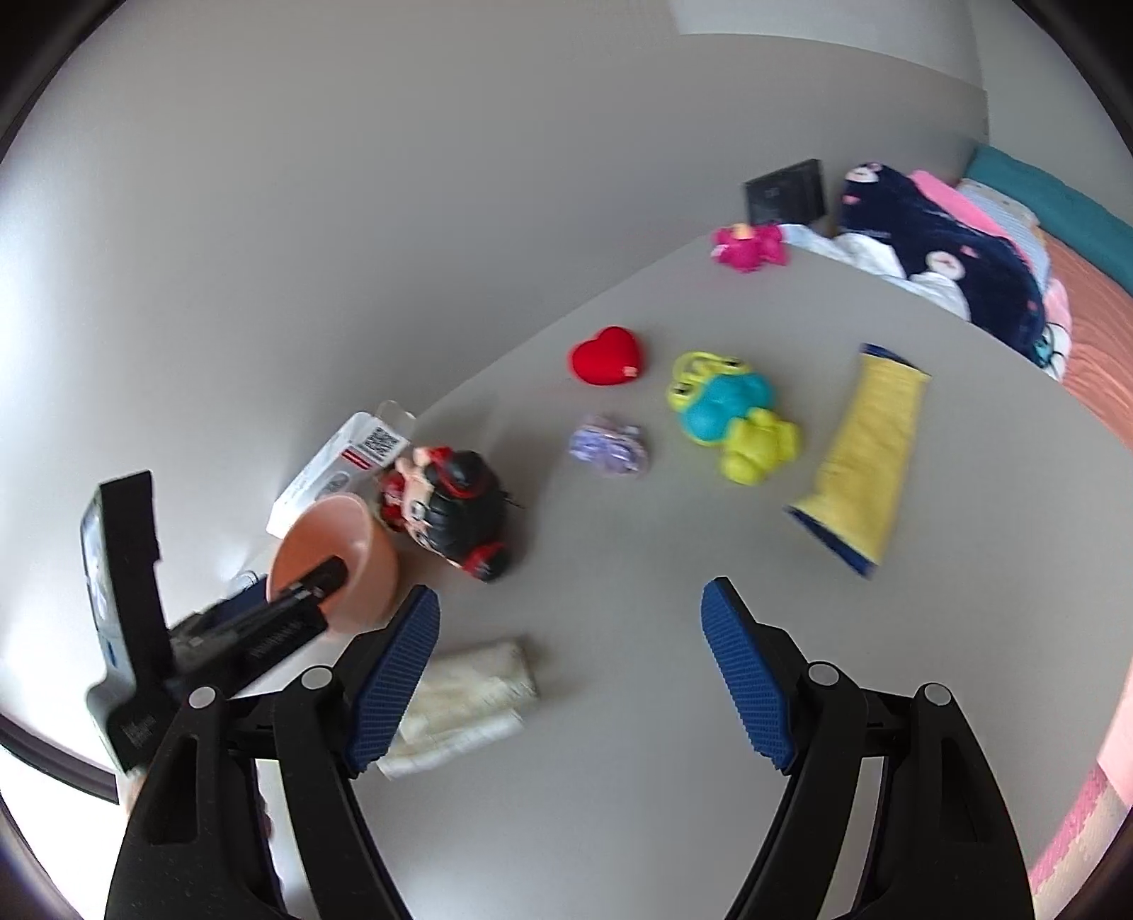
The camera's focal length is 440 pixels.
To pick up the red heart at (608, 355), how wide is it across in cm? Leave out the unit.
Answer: 4.9
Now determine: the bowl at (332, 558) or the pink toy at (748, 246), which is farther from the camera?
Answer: pink toy
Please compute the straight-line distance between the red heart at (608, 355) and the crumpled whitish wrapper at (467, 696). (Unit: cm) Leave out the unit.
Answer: 21.2
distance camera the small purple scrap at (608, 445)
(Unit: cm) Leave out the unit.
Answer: 23.3
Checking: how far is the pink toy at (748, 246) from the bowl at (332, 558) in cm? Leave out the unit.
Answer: 37.6
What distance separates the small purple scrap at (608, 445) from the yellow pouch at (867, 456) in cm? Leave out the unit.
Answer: 13.6
